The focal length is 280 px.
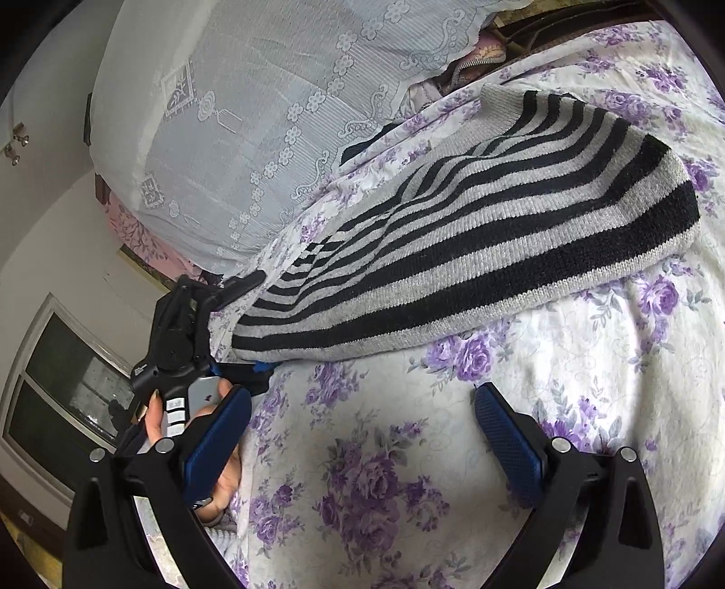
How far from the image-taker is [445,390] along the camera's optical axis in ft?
0.394

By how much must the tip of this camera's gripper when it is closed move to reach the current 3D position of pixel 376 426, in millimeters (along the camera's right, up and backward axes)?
(5, -24, -4)

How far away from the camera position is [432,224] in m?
0.162

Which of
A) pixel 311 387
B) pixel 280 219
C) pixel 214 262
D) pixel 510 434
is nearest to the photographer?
pixel 510 434

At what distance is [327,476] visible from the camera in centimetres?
13.4

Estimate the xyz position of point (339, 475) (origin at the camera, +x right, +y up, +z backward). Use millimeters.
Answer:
(-14, -89, -130)

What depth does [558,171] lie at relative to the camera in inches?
4.50

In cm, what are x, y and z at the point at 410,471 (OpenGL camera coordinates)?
(2.0, -7.1, -10.5)

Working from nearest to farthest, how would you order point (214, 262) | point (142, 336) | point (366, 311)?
1. point (366, 311)
2. point (214, 262)
3. point (142, 336)

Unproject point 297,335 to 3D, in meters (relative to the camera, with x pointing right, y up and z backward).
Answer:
(-0.055, -0.022, -0.223)

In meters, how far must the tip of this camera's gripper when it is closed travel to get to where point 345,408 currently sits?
0.040

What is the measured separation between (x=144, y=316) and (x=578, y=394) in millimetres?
1959

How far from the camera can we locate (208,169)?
654 mm

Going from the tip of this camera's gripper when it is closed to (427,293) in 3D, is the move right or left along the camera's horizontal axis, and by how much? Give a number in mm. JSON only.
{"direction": "right", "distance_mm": 31}

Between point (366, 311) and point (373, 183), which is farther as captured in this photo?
point (373, 183)

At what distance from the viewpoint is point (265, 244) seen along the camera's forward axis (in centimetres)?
87.6

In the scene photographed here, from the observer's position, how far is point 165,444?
0.061 m

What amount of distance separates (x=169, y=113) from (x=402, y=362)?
90.3cm

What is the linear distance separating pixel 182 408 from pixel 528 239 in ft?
0.861

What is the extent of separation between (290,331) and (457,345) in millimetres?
150

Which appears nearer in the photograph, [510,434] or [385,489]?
[510,434]

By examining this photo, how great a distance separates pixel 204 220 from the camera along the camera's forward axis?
825mm

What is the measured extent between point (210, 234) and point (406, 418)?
1005 mm

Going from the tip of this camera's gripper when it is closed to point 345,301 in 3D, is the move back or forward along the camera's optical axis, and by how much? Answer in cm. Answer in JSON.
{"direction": "forward", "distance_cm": 6.0}

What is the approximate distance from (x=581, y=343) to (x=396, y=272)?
10.7 cm

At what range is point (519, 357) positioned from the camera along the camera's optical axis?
0.104 metres

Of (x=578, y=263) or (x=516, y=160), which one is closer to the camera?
(x=578, y=263)
